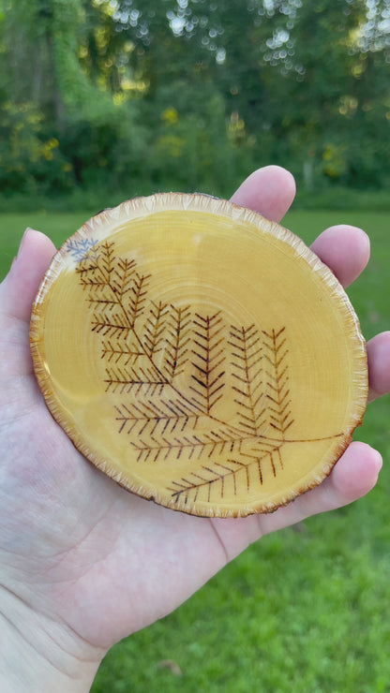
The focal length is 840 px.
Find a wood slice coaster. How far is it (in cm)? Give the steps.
Location: (200, 354)
Edges: (59, 253), (337, 455)
Apparent span = √((337 - 59)² + (455 - 253)²) = 344 px
Actual span ≈ 10.0 cm
Distance = focal length · actual span / apparent span = 840 · 10.0 / 344 = 24.4 cm
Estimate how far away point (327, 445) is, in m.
0.24
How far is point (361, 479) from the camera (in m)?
0.24
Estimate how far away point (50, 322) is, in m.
0.24
